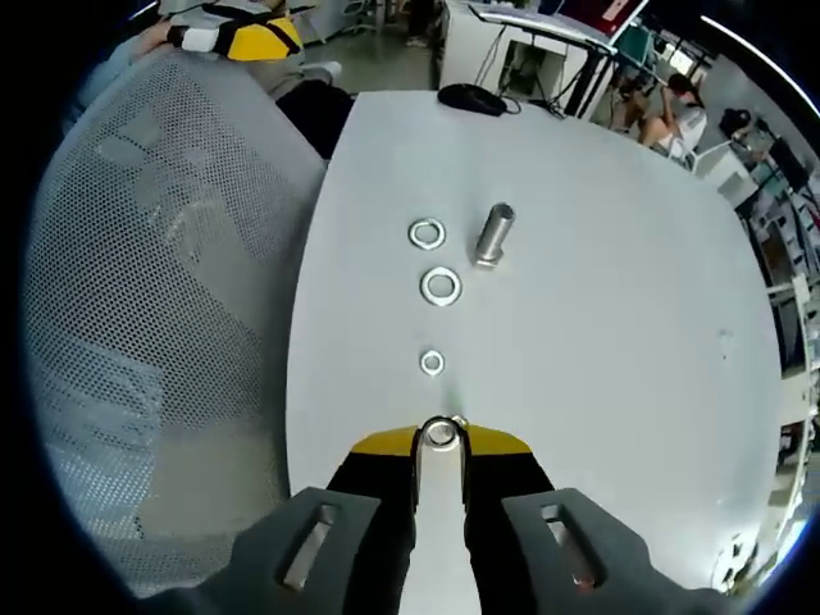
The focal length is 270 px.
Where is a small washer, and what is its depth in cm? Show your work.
Position in the image: (423, 223)
Edges: (409, 234), (445, 234)
Size in pixels = 445 - 409 = 36 px
Real size ~ 3.4 cm
Distance = focal length * real size / size in pixels = 270 * 3.4 / 36 = 25.5 cm
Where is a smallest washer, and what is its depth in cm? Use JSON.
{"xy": [433, 358], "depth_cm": 21.4}
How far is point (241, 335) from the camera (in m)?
0.202
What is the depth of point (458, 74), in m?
1.277
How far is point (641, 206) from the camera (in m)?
0.306
